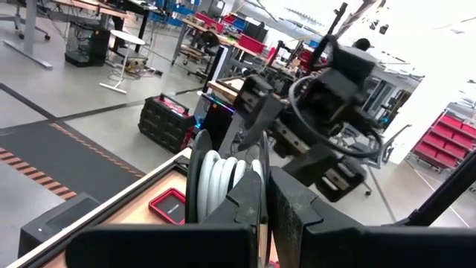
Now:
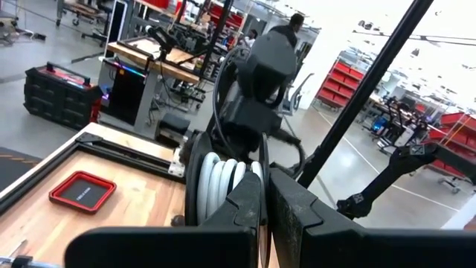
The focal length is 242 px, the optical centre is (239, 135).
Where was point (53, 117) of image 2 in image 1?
[155, 137]
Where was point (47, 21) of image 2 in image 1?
[166, 61]
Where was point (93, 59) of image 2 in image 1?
[192, 93]
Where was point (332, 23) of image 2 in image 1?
[439, 71]
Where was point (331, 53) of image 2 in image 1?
[436, 104]
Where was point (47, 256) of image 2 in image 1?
hidden
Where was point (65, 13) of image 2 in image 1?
[179, 55]
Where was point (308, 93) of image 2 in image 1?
[402, 146]
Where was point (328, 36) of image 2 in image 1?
[433, 85]
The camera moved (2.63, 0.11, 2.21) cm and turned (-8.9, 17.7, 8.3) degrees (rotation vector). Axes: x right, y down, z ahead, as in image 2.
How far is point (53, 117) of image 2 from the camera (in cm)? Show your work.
In image 1: (155, 137)
Lens distortion: small
Corrected for the turn = (155, 137) rotated by (8.9, -17.7, -8.3) degrees = (55, 117)
Disparity in x = 55 - 53 = 2 px, too small to triangulate
Estimated depth ≈ 207.3 cm
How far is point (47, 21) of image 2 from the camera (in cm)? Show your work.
In image 1: (166, 61)
Lens distortion: small
Corrected for the turn = (166, 61) rotated by (8.9, -17.7, -8.3) degrees = (47, 20)
Disparity in y = 20 - 21 = -1 px, too small to triangulate
Estimated depth ≈ 458.1 cm
